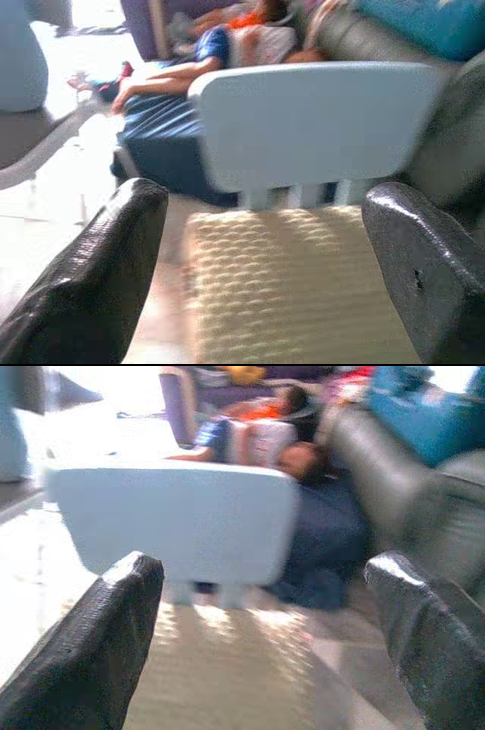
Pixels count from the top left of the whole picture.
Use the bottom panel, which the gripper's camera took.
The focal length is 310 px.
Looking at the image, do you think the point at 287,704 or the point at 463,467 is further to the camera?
the point at 463,467

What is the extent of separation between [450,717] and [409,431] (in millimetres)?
1016

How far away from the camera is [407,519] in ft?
2.704

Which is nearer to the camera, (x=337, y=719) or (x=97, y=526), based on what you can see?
(x=97, y=526)

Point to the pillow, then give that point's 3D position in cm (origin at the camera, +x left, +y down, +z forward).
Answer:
(178, 522), at (9.9, -3.9, 46.2)

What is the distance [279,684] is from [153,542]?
0.286 meters

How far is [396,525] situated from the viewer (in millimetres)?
852

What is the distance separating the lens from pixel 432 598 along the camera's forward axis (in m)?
0.071

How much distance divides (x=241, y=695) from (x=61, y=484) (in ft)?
1.301

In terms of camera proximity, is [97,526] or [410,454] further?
[410,454]

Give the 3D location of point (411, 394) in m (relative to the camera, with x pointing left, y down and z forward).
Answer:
(-0.492, -0.452, 0.889)

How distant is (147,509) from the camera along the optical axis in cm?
45.5

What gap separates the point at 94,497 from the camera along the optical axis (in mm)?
450

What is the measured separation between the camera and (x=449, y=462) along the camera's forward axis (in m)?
0.789

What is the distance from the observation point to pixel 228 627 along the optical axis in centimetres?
49.6

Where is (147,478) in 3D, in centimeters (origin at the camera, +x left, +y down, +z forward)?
(13.5, -9.8, 43.0)

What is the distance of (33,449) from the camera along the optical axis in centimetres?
84.9

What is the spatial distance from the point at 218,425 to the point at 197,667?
1.040 m
